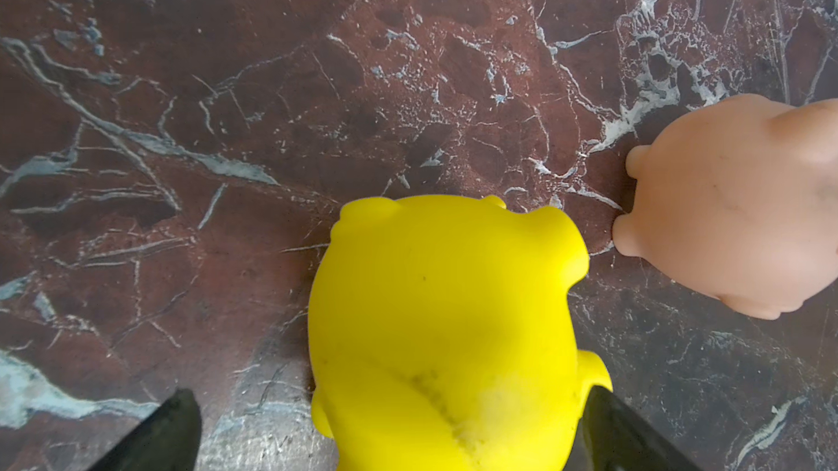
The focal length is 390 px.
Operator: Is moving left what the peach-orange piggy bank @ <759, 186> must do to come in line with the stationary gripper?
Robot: yes
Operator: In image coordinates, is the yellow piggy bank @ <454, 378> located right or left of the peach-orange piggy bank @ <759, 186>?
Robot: left
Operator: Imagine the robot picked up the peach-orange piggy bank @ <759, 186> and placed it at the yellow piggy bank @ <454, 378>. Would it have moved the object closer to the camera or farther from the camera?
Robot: closer
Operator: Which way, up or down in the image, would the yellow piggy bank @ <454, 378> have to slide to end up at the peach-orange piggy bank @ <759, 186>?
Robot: up
